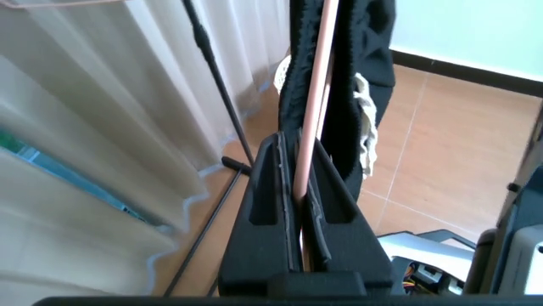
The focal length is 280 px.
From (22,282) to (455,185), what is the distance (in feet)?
5.170

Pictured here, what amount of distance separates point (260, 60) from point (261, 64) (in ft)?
0.104

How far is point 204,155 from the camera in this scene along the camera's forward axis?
4.103 ft

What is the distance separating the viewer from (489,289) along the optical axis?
0.284m

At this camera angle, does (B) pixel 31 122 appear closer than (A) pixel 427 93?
Yes

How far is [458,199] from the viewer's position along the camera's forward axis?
1.204m

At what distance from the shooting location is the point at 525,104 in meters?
1.377

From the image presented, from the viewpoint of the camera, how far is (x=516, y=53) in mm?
1305

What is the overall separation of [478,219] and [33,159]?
1536 mm

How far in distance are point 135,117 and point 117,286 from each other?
2.114ft

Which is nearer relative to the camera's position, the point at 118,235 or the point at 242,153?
the point at 118,235

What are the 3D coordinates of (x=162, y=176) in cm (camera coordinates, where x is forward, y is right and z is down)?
(104.5, -40.2, 8.7)

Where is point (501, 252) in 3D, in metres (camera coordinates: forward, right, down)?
(0.296, 0.251, 0.107)

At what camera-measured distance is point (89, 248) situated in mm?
846

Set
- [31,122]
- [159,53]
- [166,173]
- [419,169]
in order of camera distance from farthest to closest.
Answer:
[419,169]
[166,173]
[159,53]
[31,122]

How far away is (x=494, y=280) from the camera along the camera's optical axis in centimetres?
28.4

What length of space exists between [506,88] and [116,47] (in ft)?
5.810

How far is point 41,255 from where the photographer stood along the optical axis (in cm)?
72.2

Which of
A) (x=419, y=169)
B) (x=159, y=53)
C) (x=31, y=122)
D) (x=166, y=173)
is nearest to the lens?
(x=31, y=122)

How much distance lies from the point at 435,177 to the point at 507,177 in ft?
0.969

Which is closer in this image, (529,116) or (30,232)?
(30,232)

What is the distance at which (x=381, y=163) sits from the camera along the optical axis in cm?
134.5

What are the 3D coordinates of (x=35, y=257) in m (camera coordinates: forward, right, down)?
(0.709, -0.604, 0.271)
